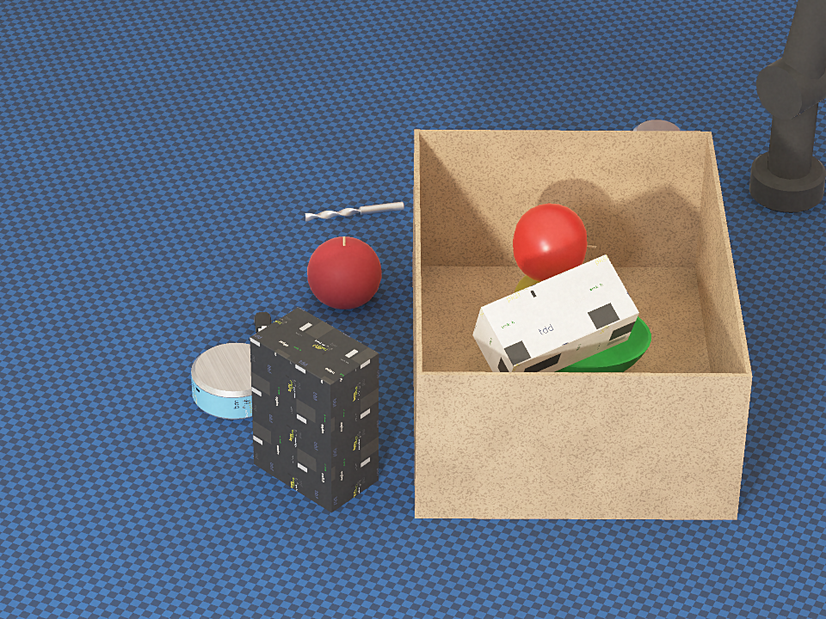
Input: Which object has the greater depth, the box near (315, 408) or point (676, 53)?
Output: point (676, 53)
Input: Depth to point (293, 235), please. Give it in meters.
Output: 2.92
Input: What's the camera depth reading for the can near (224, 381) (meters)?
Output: 2.67
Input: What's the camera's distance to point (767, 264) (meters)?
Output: 2.89
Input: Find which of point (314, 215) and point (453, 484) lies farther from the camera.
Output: point (314, 215)
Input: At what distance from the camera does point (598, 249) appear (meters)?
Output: 2.87
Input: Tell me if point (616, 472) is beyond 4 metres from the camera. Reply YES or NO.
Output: NO.
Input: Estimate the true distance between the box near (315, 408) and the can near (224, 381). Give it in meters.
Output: 0.19
